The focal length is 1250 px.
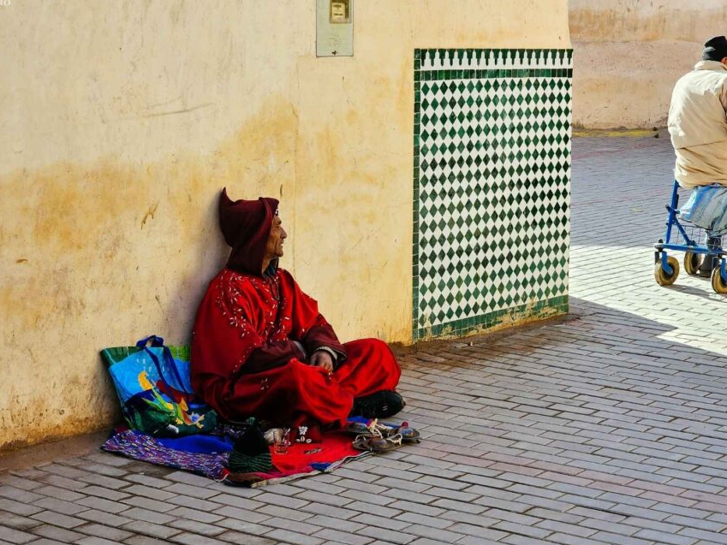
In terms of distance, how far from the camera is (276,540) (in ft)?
15.6

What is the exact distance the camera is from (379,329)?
7.42 m

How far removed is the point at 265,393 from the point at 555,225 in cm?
329

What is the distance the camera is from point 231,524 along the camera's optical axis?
4.90m

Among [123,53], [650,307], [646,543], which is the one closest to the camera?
[646,543]

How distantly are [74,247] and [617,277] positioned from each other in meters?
5.26

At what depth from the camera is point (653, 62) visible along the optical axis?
19.3 metres

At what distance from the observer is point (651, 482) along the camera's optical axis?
5.47m

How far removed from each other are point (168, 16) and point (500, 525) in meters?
2.87

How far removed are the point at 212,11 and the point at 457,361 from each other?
8.38 feet

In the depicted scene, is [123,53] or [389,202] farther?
[389,202]

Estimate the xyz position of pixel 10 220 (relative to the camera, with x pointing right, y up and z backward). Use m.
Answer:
(-1.54, 0.23, -5.50)

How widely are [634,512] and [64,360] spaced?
2625 millimetres

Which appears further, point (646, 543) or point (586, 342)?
point (586, 342)

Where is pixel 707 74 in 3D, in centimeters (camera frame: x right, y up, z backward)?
(254, 146, -921)

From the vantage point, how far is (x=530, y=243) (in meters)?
8.28

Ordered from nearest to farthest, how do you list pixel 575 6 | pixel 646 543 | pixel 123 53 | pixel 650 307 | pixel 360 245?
pixel 646 543 < pixel 123 53 < pixel 360 245 < pixel 650 307 < pixel 575 6

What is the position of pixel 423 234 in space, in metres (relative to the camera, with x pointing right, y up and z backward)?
(0.36, 0.23, -7.57)

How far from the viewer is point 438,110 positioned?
761 cm

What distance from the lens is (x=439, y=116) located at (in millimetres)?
7619

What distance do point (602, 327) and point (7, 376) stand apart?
4.18 meters

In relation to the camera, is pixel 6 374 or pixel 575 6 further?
pixel 575 6

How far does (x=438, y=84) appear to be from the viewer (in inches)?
298
